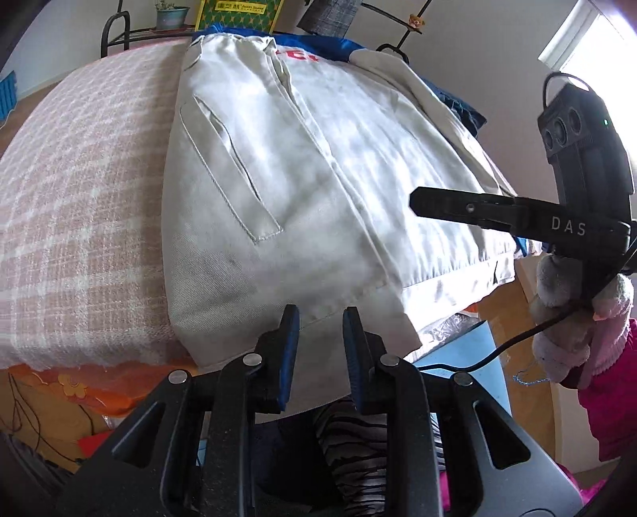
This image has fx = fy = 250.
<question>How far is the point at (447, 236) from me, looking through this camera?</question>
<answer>23.8 cm</answer>
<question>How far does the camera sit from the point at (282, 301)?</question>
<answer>13.9 cm</answer>
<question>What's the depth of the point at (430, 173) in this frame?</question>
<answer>29.7 cm</answer>
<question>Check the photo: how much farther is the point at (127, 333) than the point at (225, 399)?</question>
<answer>5.0 cm</answer>
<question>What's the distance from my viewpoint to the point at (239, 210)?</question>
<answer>14.9 cm</answer>
